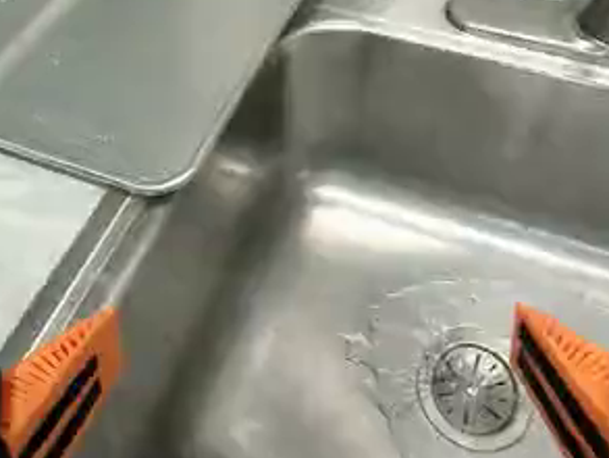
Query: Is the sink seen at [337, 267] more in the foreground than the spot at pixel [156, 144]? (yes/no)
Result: No.
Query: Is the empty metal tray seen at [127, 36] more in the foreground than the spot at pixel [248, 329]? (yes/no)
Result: Yes.
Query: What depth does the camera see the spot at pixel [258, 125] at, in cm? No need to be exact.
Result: 43 cm.
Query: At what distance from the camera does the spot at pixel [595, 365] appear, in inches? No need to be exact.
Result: 6 in.
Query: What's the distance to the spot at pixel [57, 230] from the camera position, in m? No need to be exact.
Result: 0.33 m.
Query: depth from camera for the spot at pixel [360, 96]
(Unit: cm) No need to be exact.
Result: 48 cm.
